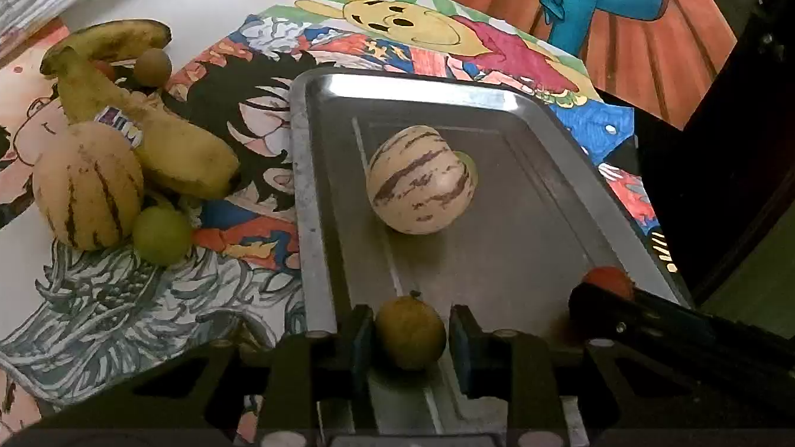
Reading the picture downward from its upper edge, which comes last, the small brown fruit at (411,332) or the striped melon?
the small brown fruit
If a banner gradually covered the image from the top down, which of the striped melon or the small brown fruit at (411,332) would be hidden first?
the striped melon
